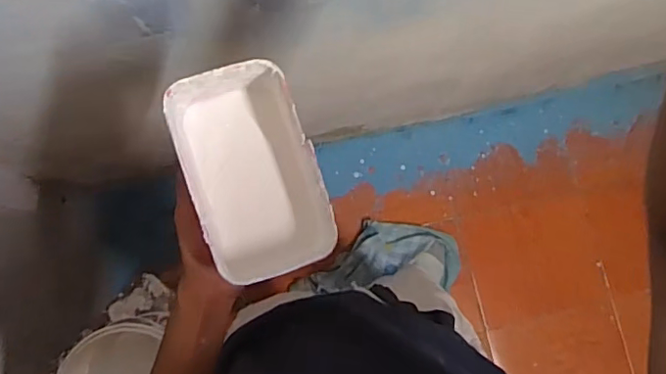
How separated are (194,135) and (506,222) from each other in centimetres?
136.9

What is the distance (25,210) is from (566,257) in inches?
56.47

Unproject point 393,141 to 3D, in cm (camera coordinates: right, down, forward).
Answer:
(18.4, -13.9, 167.3)

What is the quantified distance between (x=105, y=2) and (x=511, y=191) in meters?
1.41

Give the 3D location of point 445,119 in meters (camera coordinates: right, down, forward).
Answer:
(0.340, -0.203, 1.662)

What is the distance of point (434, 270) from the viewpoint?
1.62m

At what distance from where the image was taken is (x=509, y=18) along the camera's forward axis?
1.05 meters

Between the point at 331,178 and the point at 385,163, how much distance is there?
17.0 centimetres

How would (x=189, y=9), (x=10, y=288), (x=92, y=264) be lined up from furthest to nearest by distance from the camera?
(x=92, y=264) > (x=10, y=288) > (x=189, y=9)

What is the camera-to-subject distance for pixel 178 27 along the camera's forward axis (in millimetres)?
680

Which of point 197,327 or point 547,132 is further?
point 547,132

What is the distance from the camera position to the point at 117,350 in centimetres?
78.6

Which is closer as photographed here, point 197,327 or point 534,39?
point 197,327

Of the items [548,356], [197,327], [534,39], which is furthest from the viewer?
[548,356]

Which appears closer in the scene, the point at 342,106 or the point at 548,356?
the point at 342,106

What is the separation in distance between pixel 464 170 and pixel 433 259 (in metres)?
0.29

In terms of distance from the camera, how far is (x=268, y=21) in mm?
701

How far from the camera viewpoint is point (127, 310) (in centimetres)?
93.5

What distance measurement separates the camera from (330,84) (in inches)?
40.01

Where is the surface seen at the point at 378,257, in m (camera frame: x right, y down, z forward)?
(0.131, 0.205, 1.581)

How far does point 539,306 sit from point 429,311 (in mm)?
1137

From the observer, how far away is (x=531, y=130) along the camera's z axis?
1.72 metres

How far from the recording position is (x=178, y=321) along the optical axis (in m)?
0.52
